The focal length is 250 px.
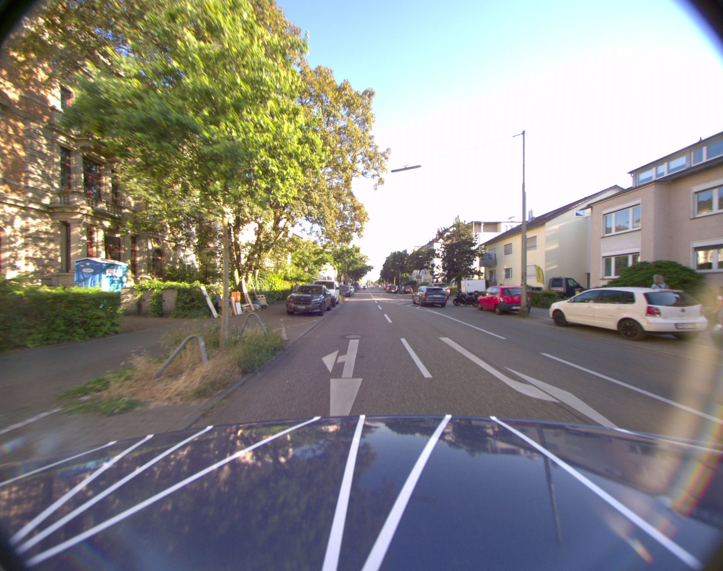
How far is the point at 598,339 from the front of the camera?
778cm

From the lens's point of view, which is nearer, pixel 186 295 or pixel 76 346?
pixel 76 346

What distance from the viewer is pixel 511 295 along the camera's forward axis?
502 inches

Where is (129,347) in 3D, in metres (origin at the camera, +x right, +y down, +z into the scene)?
(-6.00, 1.51, 6.52)

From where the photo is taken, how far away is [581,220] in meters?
25.9

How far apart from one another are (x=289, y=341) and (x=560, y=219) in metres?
30.2

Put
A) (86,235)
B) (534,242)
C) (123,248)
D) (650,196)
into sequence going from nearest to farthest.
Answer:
(86,235) → (123,248) → (650,196) → (534,242)

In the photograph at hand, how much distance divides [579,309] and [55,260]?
21692mm

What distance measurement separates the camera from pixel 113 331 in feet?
23.7

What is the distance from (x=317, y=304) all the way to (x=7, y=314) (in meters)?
8.77

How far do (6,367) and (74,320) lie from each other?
152 cm

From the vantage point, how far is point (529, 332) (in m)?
8.84

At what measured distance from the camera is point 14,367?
485 centimetres

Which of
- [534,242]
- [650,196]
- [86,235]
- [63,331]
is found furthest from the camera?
[534,242]

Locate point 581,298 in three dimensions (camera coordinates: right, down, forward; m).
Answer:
(7.56, 0.34, 8.78)

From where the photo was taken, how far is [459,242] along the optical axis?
3362 cm

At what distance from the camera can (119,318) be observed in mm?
7434

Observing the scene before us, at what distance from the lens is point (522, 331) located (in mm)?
9136

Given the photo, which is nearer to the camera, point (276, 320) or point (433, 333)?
point (433, 333)

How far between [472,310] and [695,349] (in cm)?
978

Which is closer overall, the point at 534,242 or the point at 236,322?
the point at 236,322

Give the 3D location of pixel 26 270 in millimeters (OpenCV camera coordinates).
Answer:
(-14245, -750, 10750)

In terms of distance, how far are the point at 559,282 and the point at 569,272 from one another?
2778 millimetres
